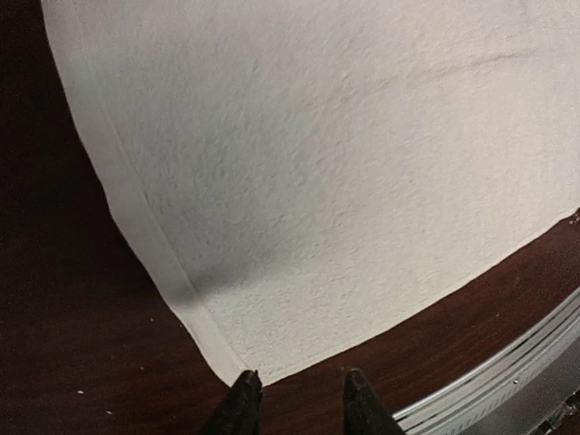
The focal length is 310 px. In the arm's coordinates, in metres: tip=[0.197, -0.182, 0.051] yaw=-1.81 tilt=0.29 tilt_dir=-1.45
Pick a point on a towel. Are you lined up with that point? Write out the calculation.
Towel: pixel (314, 165)
Where the gripper would land: (272, 308)
Gap right in the image ≈ 0.018 m
Gap up in the image ≈ 0.065 m
Image right, in the arm's axes = (cos(yaw), sin(yaw)) = (cos(-1.81), sin(-1.81)) = (-0.237, -0.972)
Image up, in the arm's axes = (-sin(yaw), cos(yaw)) = (0.972, -0.237)
Move = gap right × image right + gap up × image up = 0.018 × (-0.237, -0.972) + 0.065 × (0.972, -0.237) = (0.059, -0.033) m
New position = tip + move = (0.197, -0.182) + (0.059, -0.033) = (0.256, -0.215) m
Length of the move = √(0.059² + (-0.033)²) = 0.068 m
Lined up (within 0.02 m)? 0.068 ≥ 0.02, so no
